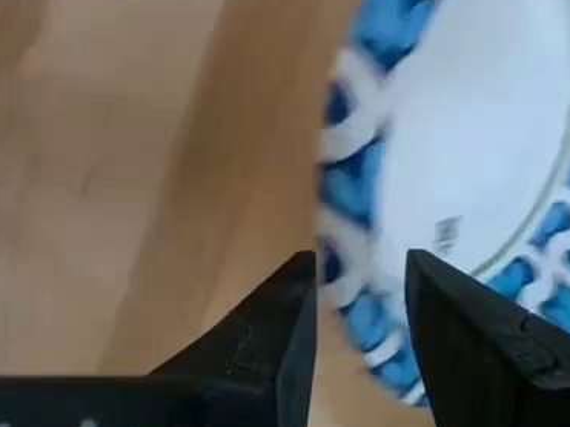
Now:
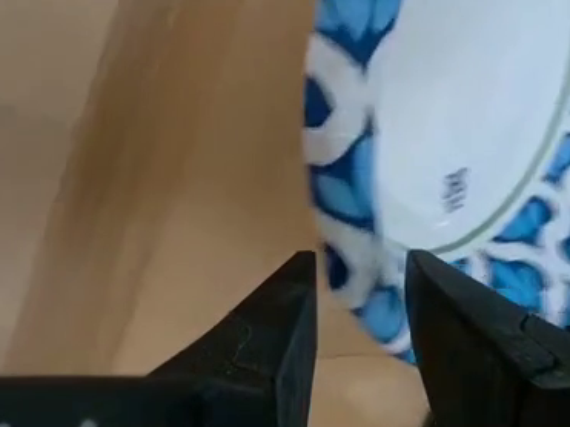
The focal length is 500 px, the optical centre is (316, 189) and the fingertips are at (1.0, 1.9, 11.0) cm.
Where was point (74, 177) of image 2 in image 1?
[176, 164]
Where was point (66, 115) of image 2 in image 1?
[175, 105]
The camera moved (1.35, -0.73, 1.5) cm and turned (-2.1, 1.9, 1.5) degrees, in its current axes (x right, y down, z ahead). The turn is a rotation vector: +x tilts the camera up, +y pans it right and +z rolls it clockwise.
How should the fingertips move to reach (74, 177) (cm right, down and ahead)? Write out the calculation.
Match in image 1: (176, 164)
Lens distortion: small
With the camera's turn undone = (176, 164) rotated by (2.1, -1.9, -1.5) degrees = (157, 149)
Parallax in x = 157 − 74 = 83 px
Pixels from centre = 157 − 316 = -159 px
Depth = (focal length × move right − pixels from centre × move ahead) ÷ parallax = (500 × 1.35 − (-159) × 1.5) ÷ 83 = (675 − (-238.5)) ÷ 83 = 913.5 ÷ 83 = 11.0 cm
Right of the camera = (x − centre x) × depth ÷ focal length = (74 − 316) × 11.0 ÷ 500 = -5.3 cm
Down from the camera = (y − centre y) × depth ÷ focal length = (177 − 189) × 11.0 ÷ 500 = -0.3 cm
From the fingertips = (right, down, depth) − fingertips = (-5.3, -0.3, 11.0) − (1.0, 1.9, 11.0) = (-6.3, -2.2, 0.0) cm
Would closing now pinch that exact spot? no
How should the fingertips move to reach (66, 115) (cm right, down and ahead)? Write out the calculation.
Match in image 1: (175, 105)
Lens distortion: small
With the camera's turn undone = (175, 105) rotated by (2.1, -1.9, -1.5) degrees = (153, 89)
Parallax in x = 153 − 66 = 87 px
Pixels from centre = 153 − 316 = -163 px
Depth = (focal length × move right − pixels from centre × move ahead) ÷ parallax = (500 × 1.35 − (-163) × 1.5) ÷ 87 = (675 − (-244.5)) ÷ 87 = 919.5 ÷ 87 = 10.6 cm
Right of the camera = (x − centre x) × depth ÷ focal length = (66 − 316) × 10.6 ÷ 500 = -5.3 cm
Down from the camera = (y − centre y) × depth ÷ focal length = (115 − 189) × 10.6 ÷ 500 = -1.6 cm
From the fingertips = (right, down, depth) − fingertips = (-5.3, -1.6, 10.6) − (1.0, 1.9, 11.0) = (-6.3, -3.5, -0.4) cm
Would closing now pinch that exact spot? no
